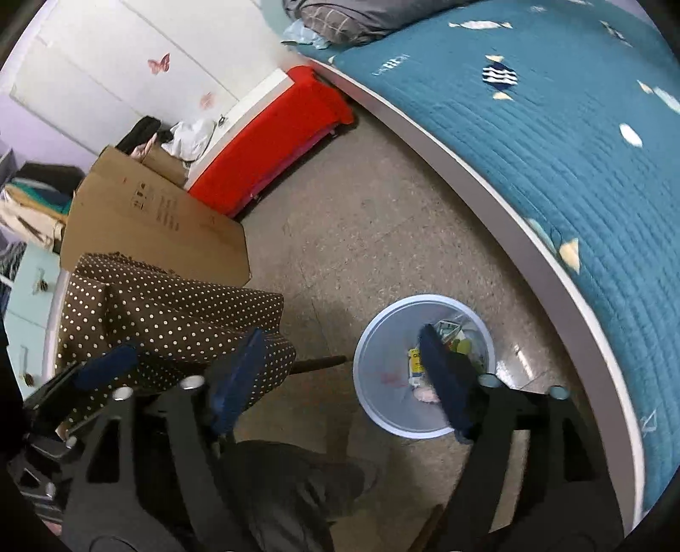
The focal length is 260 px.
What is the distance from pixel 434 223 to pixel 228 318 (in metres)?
0.62

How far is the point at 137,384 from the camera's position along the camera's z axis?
0.20 metres

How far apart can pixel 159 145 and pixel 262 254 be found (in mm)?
747

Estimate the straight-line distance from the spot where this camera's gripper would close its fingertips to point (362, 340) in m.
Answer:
0.35

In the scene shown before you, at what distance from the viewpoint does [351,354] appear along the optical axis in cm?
73.9

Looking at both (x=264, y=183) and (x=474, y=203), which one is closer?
(x=474, y=203)

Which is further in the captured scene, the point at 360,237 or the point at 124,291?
the point at 360,237

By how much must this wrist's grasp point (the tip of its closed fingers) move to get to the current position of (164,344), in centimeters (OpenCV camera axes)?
(-18.4, 4.9, 8.7)

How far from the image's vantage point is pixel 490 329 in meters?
0.56

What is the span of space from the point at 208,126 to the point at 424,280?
1.20 meters

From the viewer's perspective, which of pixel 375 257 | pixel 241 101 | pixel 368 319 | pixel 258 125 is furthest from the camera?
pixel 241 101

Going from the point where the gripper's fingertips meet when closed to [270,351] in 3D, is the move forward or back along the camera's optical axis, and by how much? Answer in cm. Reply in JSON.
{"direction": "forward", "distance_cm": 20.8}

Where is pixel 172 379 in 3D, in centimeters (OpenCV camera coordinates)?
(-20.2, 14.0, 24.1)

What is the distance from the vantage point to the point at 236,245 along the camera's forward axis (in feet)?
3.77

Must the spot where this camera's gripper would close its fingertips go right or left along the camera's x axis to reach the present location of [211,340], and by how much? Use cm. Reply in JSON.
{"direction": "left", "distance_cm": 14.7}

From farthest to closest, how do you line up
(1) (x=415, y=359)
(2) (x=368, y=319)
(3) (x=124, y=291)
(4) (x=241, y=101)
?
1. (4) (x=241, y=101)
2. (2) (x=368, y=319)
3. (1) (x=415, y=359)
4. (3) (x=124, y=291)

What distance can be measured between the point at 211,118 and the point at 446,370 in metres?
1.49

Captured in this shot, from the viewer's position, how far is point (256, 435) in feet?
2.61

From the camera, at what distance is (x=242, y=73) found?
3.233 ft

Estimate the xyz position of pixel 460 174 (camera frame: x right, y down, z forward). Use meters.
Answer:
(0.183, -0.135, 0.359)

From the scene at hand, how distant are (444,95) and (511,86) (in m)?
0.12

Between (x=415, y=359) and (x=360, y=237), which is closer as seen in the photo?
(x=415, y=359)

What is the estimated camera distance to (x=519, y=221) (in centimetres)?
25.3

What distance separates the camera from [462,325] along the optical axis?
1.728ft

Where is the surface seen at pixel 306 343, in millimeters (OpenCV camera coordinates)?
(-118, 271, 834)

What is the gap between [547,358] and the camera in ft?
1.48

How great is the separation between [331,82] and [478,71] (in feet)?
2.48
